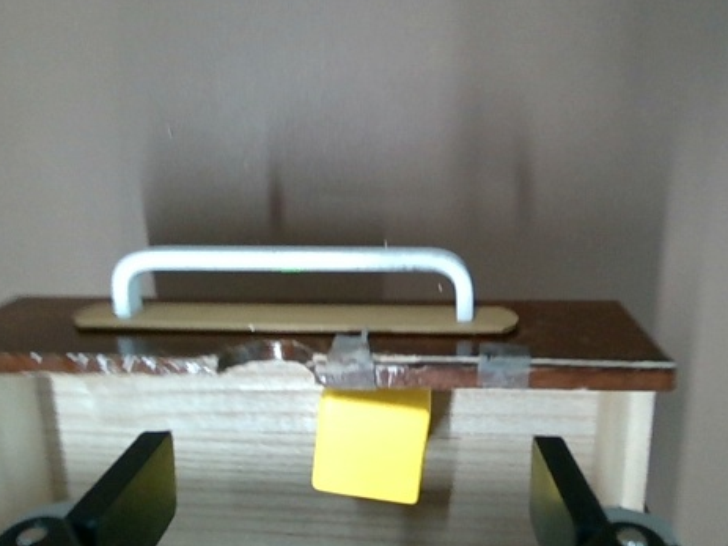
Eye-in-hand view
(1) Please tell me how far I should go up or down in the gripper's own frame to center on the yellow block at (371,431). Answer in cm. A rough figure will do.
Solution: Down by 4 centimetres
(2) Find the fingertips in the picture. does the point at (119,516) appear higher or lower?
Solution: Lower
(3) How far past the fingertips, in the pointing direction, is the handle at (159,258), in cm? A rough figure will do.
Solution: 12 centimetres
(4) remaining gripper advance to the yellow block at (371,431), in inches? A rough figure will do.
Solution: 4 inches
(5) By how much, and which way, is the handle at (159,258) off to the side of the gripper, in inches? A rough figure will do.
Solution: Left by 4 inches
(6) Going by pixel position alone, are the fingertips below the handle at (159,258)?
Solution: Yes
